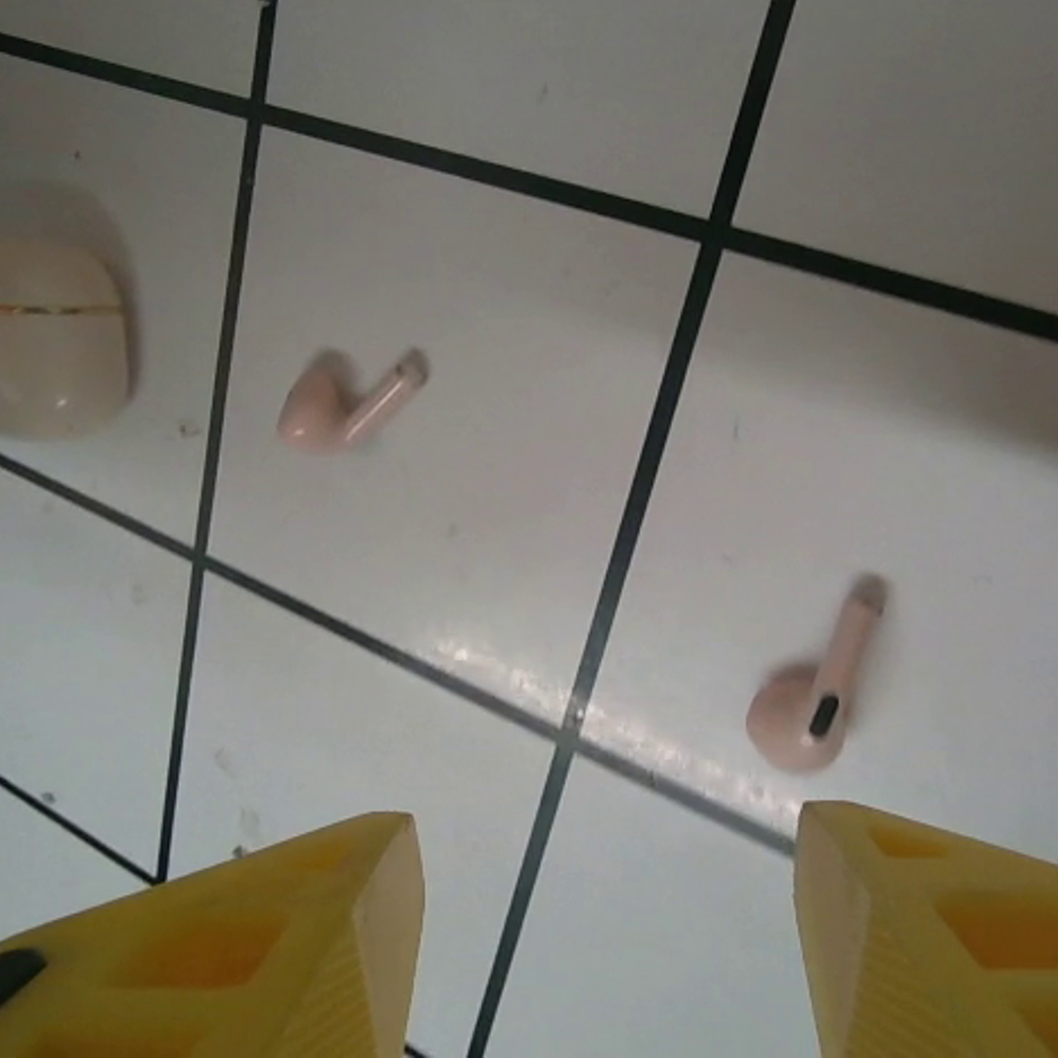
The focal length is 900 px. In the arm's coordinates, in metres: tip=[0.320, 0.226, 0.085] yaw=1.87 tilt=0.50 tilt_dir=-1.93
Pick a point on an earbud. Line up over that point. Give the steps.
Earbud: pixel (799, 708)
Spot straight below the gripper: (764, 654)
Offset right in the image: about 0.007 m
Offset up in the image: about -0.006 m
Image right, in the arm's axes = (cos(yaw), sin(yaw)) = (cos(1.87), sin(1.87)) = (-0.295, 0.956)
Image up, in the arm's axes = (-sin(yaw), cos(yaw)) = (-0.956, -0.295)
Move = offset right * image right + offset up * image up = 0.007 * (-0.295, 0.956) + (-0.006) * (-0.956, -0.295) = (0.004, 0.008) m
Goal = tip + move = (0.320, 0.226) + (0.004, 0.008) = (0.324, 0.234) m
Distance to move = sqrt(0.004^2 + 0.008^2) = 0.009 m
Lined up before the move (within 0.02 m)? 0.009 < 0.02, so yes
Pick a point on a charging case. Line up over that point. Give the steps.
Charging case: pixel (25, 340)
Spot straight below the gripper: (764, 654)
Offset right in the image: about -0.151 m
Offset up in the image: about 0.060 m
Image right, in the arm's axes = (cos(yaw), sin(yaw)) = (cos(1.87), sin(1.87)) = (-0.295, 0.956)
Image up, in the arm's axes = (-sin(yaw), cos(yaw)) = (-0.956, -0.295)
Move = offset right * image right + offset up * image up = -0.151 * (-0.295, 0.956) + 0.060 * (-0.956, -0.295) = (-0.013, -0.162) m
Goal = tip + move = (0.320, 0.226) + (-0.013, -0.162) = (0.307, 0.064) m
Distance to move = sqrt((-0.013)^2 + (-0.162)^2) = 0.163 m
Lined up before the move (within 0.02 m)? 0.163 >= 0.02, so no
